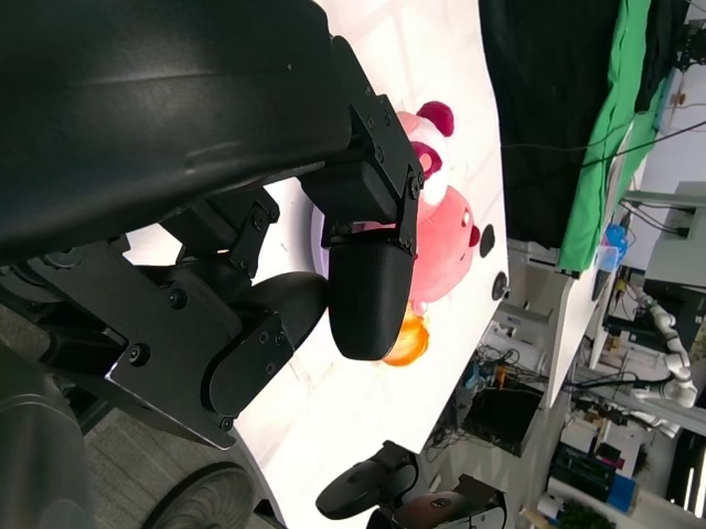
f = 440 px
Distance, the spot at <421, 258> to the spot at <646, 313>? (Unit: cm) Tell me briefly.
My estimate is 232.3 cm.
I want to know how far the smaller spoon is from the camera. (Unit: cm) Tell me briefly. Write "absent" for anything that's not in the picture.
absent
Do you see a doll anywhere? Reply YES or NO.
YES
